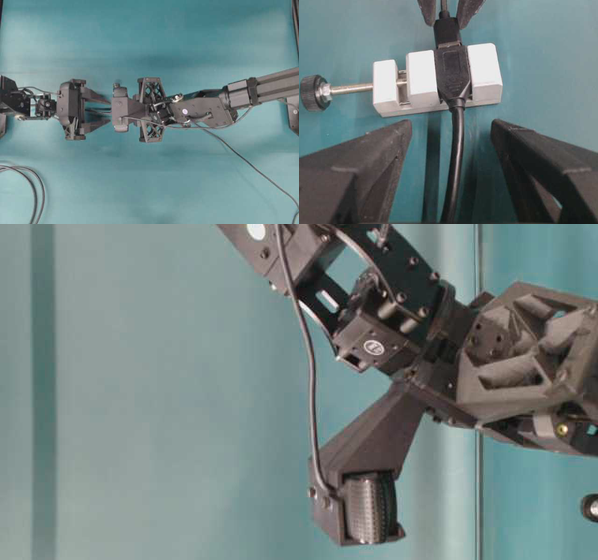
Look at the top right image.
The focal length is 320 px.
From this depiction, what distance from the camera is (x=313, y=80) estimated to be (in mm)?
169

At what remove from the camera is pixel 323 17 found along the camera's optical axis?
21.0 centimetres

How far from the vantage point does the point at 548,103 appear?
17.1 cm

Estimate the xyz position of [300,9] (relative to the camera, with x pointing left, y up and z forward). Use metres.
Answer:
(0.101, 0.070, 0.216)

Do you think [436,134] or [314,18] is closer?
[436,134]

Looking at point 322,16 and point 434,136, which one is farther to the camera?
point 322,16

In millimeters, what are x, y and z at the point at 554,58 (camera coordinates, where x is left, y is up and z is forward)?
(-59, 30, 181)

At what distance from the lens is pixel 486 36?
191 millimetres

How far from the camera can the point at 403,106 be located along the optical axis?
0.163m

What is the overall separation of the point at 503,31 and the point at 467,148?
0.249 ft

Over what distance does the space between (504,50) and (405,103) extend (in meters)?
0.067

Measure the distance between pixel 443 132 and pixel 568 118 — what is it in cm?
6.5

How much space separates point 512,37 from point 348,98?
0.101 m

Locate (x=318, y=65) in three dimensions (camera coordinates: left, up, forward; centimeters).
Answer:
(7.9, 2.8, 19.4)

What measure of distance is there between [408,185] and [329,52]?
0.099 metres

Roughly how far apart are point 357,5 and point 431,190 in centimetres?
13.5

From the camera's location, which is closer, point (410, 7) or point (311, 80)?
point (311, 80)

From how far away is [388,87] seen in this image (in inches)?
6.21

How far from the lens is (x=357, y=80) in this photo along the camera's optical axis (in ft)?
0.612

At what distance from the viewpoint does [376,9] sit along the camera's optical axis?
8.32 inches

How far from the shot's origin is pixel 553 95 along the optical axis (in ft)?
0.567
